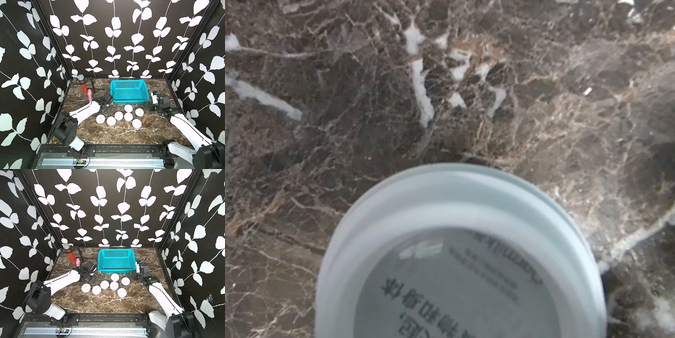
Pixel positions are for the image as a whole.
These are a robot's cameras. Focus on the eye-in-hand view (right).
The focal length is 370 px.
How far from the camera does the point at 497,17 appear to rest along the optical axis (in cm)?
14.6

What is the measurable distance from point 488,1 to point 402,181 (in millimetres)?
90

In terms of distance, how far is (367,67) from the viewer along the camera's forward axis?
0.155 m

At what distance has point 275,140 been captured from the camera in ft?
0.540

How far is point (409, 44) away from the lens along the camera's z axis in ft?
0.498

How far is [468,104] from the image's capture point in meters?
0.153

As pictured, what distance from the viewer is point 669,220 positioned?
15.3 cm

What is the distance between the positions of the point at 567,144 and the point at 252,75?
0.136 metres

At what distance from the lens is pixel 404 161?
0.526 ft

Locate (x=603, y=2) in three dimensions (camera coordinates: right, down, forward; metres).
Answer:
(0.060, -0.061, 0.141)

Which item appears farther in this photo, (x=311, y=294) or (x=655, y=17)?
(x=311, y=294)

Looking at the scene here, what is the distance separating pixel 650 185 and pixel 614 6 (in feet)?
0.225

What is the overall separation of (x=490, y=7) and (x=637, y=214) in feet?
0.327

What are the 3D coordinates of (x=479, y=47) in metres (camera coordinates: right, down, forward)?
(0.012, -0.047, 0.149)

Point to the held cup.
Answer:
(461,328)

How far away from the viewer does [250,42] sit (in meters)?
0.159

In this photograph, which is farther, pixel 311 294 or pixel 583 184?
pixel 311 294
